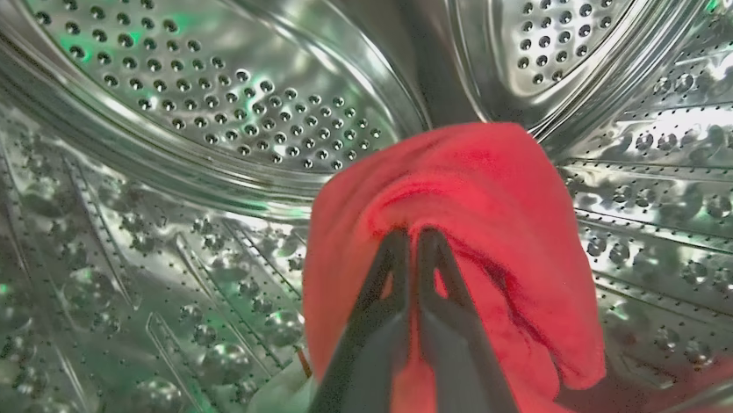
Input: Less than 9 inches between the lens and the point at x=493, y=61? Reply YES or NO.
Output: NO.
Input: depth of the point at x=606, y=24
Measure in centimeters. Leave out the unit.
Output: 33.1
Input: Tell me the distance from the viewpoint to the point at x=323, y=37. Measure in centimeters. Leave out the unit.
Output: 35.0
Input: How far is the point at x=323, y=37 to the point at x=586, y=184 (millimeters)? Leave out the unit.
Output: 240
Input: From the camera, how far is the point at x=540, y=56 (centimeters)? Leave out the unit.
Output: 34.7
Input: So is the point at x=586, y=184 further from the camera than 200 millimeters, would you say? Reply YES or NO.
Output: YES.
